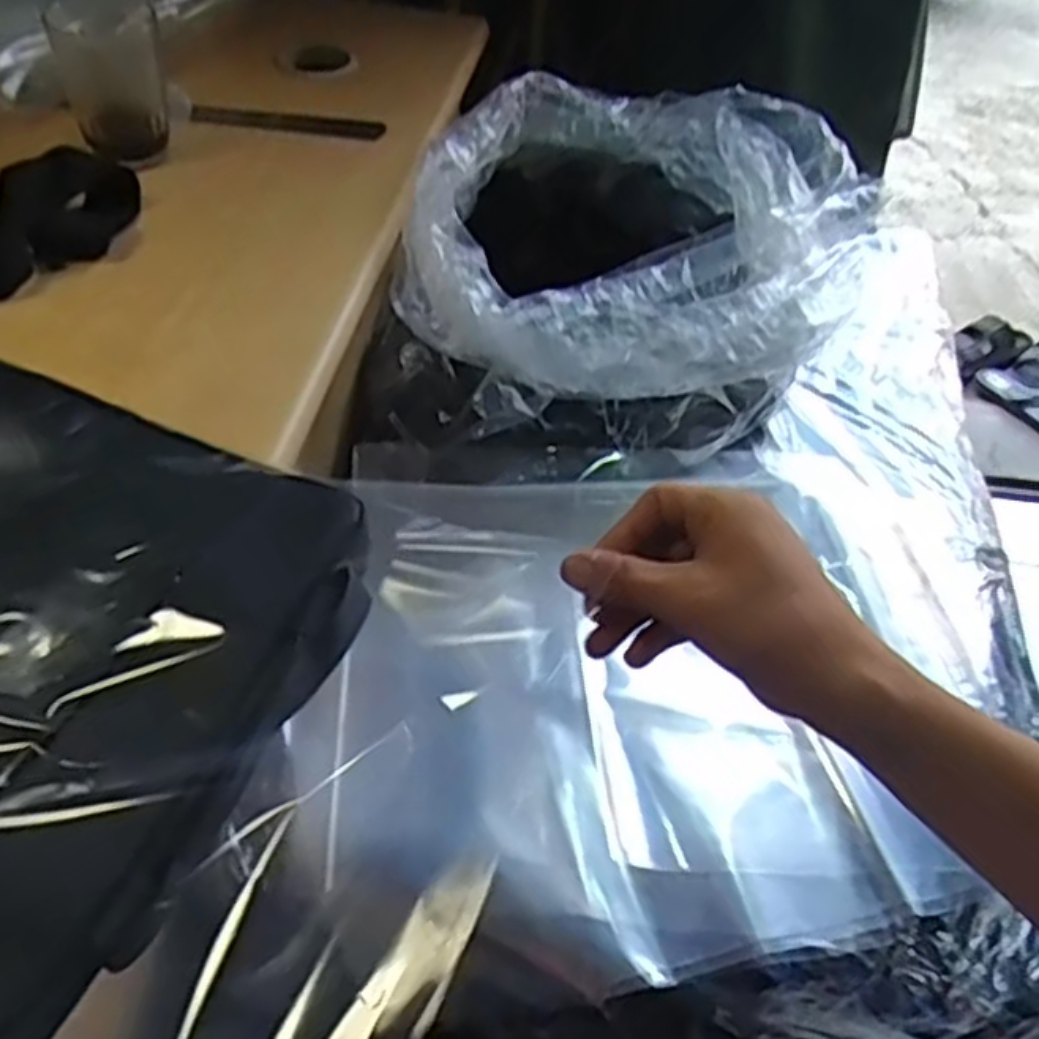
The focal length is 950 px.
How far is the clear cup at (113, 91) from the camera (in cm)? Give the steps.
Edge pixels: (99, 0), (123, 163)
True size: about 11.2 cm
Size in the image = sqrt((123 - 99)^2 + (163 - 0)^2) = 165 px
Depth = focal length * true size / size in the image = 950 * 11.2 / 165 = 64.5 cm
